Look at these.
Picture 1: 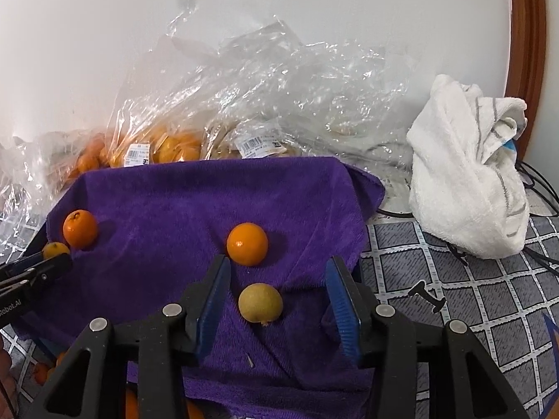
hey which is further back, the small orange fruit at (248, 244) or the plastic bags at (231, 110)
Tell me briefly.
The plastic bags.
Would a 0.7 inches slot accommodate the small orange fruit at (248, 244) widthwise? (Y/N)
N
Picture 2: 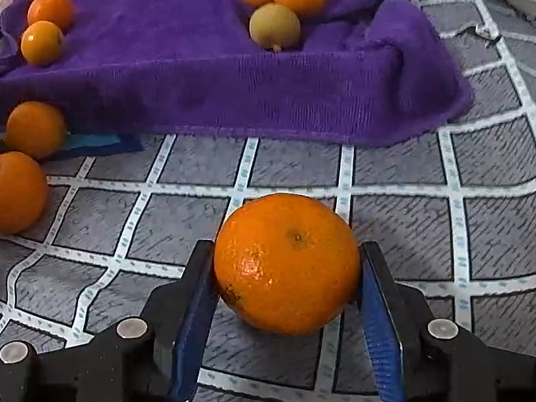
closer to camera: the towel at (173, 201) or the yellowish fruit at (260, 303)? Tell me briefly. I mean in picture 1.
The yellowish fruit, I think.
